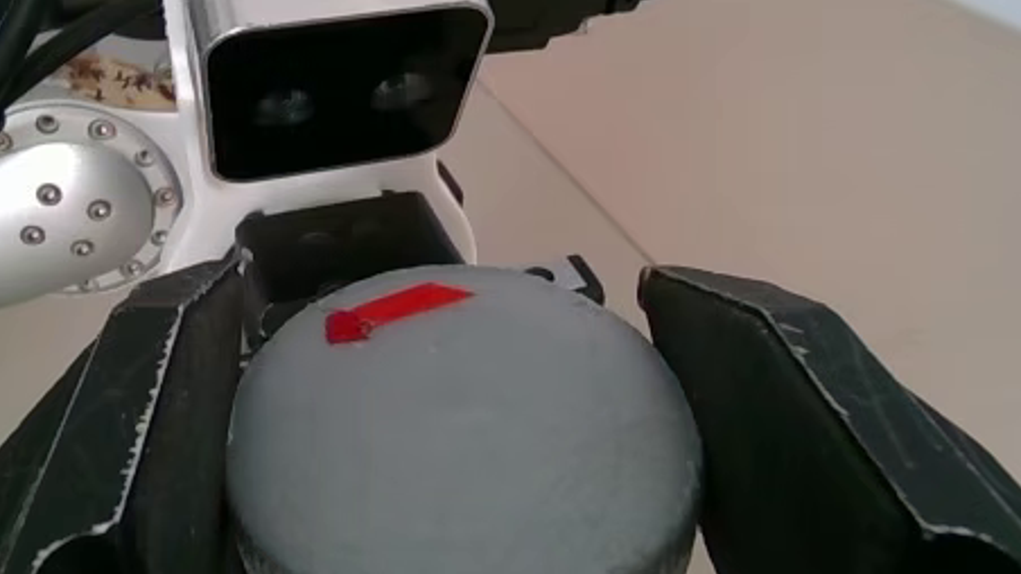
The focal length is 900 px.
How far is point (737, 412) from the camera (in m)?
0.079
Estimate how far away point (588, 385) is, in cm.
8.5
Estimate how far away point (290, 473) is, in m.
0.080
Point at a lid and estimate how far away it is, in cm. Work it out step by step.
Location: (461, 459)
Edge pixels: (227, 469), (698, 503)
Size in the image = sqrt((698 - 227)**2 + (503 - 469)**2) = 472 px
True size ~ 4.2 cm
Depth = focal length * true size / size in the image = 900 * 4.2 / 472 = 8.0 cm
